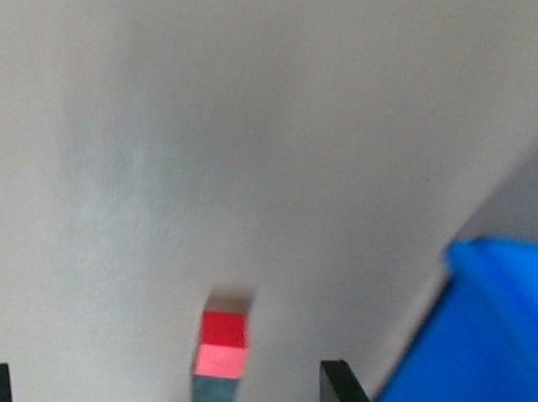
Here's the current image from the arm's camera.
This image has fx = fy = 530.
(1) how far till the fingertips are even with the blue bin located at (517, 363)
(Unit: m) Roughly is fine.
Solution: 0.15m.
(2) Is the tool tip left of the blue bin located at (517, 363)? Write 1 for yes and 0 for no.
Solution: 1
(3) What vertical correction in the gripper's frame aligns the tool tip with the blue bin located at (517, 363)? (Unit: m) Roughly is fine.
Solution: Down 0.07m.
